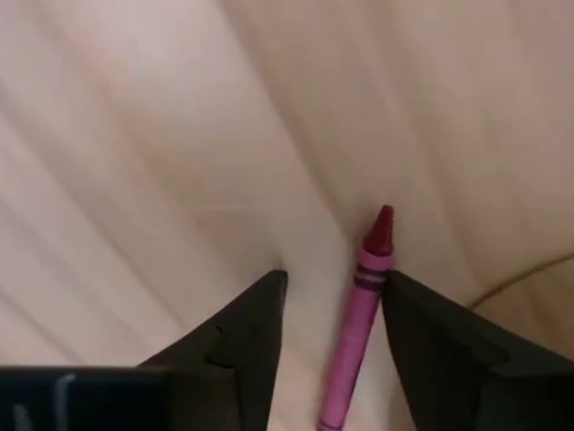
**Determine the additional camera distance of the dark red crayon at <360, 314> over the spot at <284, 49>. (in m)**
0.021

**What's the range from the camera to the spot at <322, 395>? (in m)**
0.127

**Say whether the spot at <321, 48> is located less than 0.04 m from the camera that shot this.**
No.

